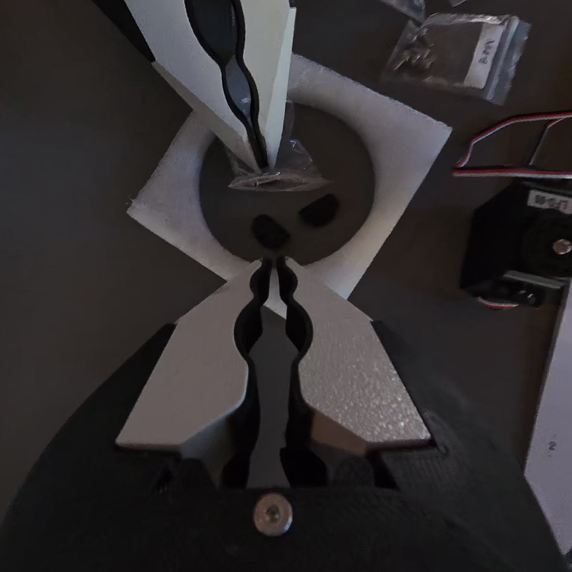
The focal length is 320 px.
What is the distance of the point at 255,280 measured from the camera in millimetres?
118

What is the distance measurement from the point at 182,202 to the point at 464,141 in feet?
0.481

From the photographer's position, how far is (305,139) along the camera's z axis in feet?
0.567

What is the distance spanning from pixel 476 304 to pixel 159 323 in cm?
15.6

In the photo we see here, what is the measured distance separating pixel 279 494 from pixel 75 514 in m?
0.034

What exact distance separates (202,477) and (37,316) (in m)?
0.168

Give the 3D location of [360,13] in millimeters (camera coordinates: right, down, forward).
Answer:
(40, -150, 181)

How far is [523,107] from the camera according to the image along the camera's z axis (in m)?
0.166

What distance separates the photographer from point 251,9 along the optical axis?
12.1cm

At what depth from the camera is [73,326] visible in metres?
0.169

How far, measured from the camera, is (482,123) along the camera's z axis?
0.547 feet

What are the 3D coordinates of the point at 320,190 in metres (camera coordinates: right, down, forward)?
(0.017, -0.050, 0.169)

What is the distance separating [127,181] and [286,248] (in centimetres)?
9.8

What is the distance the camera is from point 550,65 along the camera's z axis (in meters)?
0.168

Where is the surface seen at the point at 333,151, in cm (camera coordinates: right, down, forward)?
(2.4, -7.0, 17.1)

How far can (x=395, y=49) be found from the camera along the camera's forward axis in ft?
0.570

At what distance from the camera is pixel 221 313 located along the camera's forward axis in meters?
0.099
